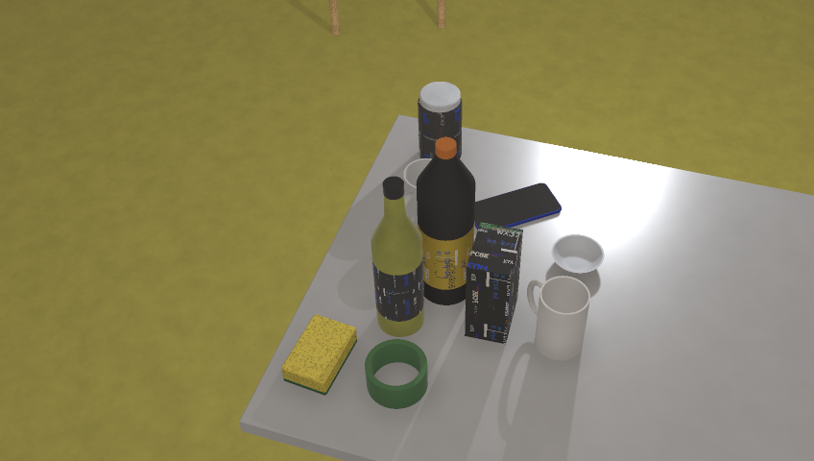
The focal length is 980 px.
Prompt: dist the box at (492,282) to the phone at (517,206)?
Response: Roughly 0.32 m.

Prompt: dist the sponge at (320,354) to the bottle at (397,265)?
Response: Roughly 0.19 m.

Prompt: dist pixel (210,217) to pixel (452,88)?
Response: Roughly 1.37 m.

Prompt: dist pixel (485,254) to pixel (410,327)?
Response: Roughly 0.19 m.

Prompt: dist pixel (345,353) to pixel (335,321)?
Response: Roughly 0.06 m.

Prompt: How far away from the viewer does the phone at (517,206) sit?
Response: Looks like 1.74 m.

Prompt: What is the depth value of the bottle at (397,265)?
Response: It's roughly 1.43 m from the lens.

Prompt: For this image, determine the depth of the sponge at (320,354).
Response: 1.50 m.

